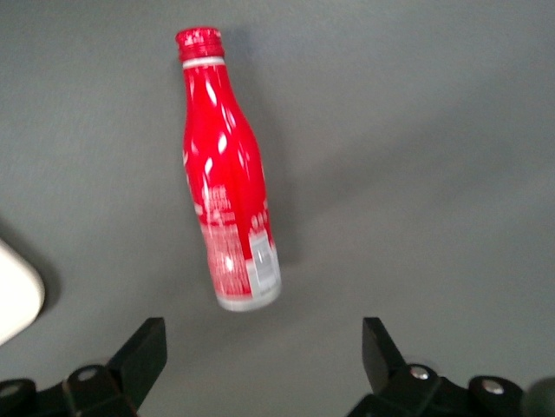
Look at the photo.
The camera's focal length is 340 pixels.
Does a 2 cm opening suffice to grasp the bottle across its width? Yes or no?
no

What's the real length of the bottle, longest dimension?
around 17.8 cm

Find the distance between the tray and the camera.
around 24.7 cm

